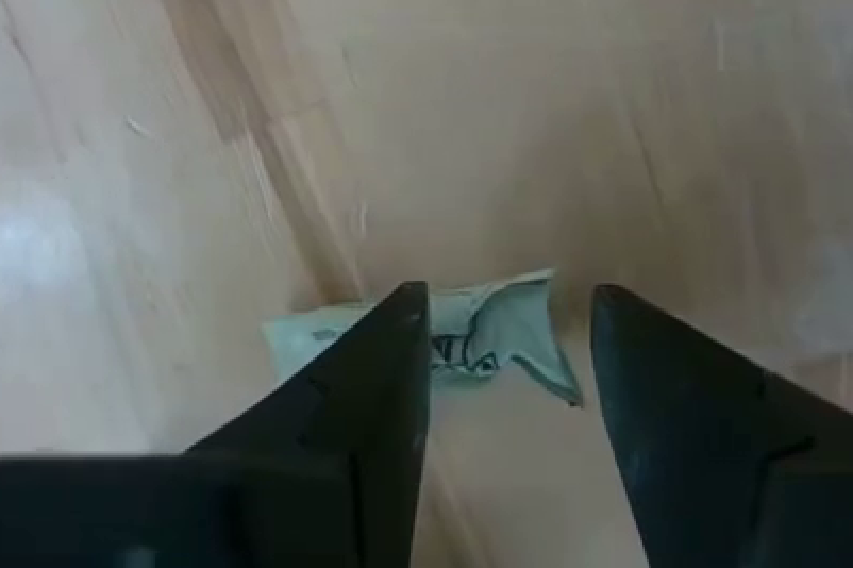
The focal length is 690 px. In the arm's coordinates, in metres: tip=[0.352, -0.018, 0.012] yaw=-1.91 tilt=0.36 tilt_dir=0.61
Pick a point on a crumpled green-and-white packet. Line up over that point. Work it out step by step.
Crumpled green-and-white packet: at (466, 341)
Going straight down, the gripper lands at: (521, 304)
Error right in the picture ~ -0.009 m
Error up in the picture ~ -0.007 m
Picture right, in the arm's axes = (cos(yaw), sin(yaw)) = (cos(-1.91), sin(-1.91)) = (-0.333, -0.943)
Picture up, in the arm's axes = (-sin(yaw), cos(yaw)) = (0.943, -0.333)
Move = error right * picture right + error up * picture up = -0.009 * (-0.333, -0.943) + (-0.007) * (0.943, -0.333) = (-0.004, 0.011) m
New position = tip + move = (0.352, -0.018) + (-0.004, 0.011) = (0.348, -0.007) m
Length of the move = sqrt((-0.004)**2 + 0.011**2) = 0.012 m
Lined up to begin with (within 0.02 m)? 0.012 < 0.02, so yes
